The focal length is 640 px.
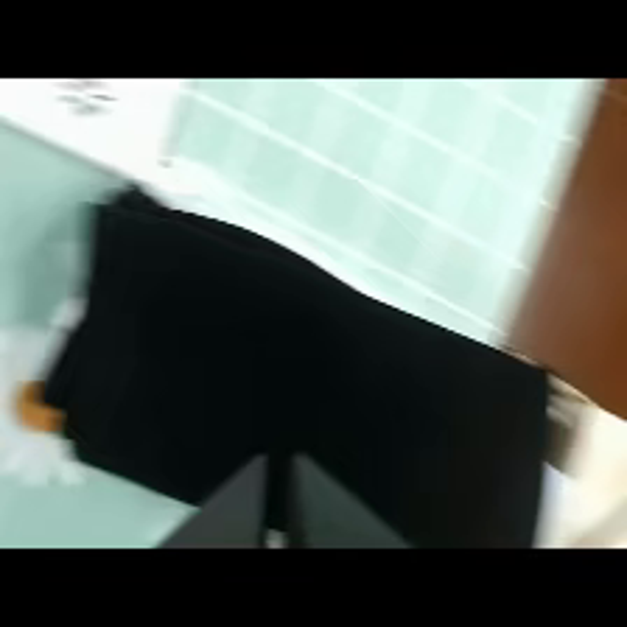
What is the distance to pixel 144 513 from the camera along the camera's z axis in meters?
0.508

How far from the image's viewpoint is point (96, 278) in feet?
1.414

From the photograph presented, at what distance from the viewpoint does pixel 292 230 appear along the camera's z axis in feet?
1.657

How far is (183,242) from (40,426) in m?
0.197

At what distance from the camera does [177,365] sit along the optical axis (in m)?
0.416

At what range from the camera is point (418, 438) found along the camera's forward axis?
0.416 m

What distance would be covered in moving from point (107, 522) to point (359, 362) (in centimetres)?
24.7

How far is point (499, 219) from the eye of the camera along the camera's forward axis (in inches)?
20.45

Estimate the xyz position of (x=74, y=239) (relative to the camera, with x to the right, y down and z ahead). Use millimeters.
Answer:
(-151, -83, 488)

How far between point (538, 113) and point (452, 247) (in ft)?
0.422

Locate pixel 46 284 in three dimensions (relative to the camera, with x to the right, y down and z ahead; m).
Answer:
(-0.172, -0.049, 0.489)

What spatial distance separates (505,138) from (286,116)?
177 millimetres

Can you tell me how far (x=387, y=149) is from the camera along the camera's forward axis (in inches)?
20.03

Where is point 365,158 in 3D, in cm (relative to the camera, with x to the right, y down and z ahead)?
(7.4, -15.1, 50.7)

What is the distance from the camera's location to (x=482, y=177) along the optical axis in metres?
0.517

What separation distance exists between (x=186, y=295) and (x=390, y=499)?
0.186 metres

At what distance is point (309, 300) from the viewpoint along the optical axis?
16.06 inches

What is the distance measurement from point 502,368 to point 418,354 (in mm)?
58
